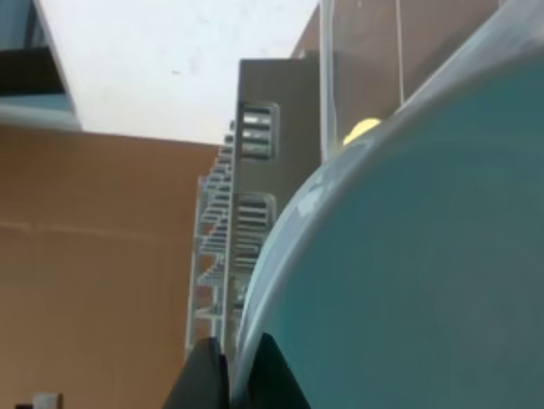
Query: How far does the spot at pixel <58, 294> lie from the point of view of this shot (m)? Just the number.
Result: 1.152
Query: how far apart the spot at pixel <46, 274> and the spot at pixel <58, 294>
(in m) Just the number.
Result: 0.048
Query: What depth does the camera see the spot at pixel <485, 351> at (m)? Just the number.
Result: 0.139
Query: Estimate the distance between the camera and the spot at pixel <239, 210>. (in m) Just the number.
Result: 0.565
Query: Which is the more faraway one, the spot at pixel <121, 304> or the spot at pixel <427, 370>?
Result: spot at pixel <121, 304>
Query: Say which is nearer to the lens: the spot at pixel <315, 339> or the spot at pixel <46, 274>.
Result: spot at pixel <315, 339>
